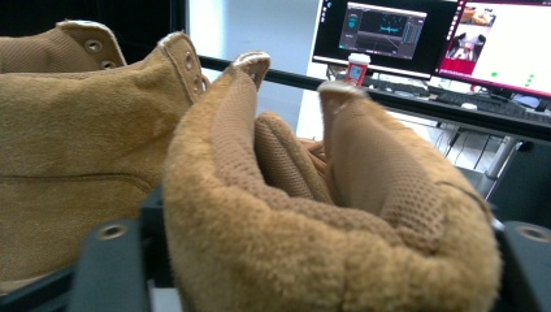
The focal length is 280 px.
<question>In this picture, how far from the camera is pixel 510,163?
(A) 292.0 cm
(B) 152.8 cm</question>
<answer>(B)</answer>
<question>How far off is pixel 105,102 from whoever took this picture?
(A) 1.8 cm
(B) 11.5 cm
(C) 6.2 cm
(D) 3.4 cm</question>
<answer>(B)</answer>
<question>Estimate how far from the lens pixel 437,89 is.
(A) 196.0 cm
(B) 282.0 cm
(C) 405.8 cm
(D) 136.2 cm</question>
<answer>(D)</answer>
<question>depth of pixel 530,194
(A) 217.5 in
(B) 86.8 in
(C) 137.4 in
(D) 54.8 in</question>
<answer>(D)</answer>
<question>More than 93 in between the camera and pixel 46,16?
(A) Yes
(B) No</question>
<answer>(B)</answer>
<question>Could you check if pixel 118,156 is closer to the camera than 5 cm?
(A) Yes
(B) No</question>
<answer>(B)</answer>
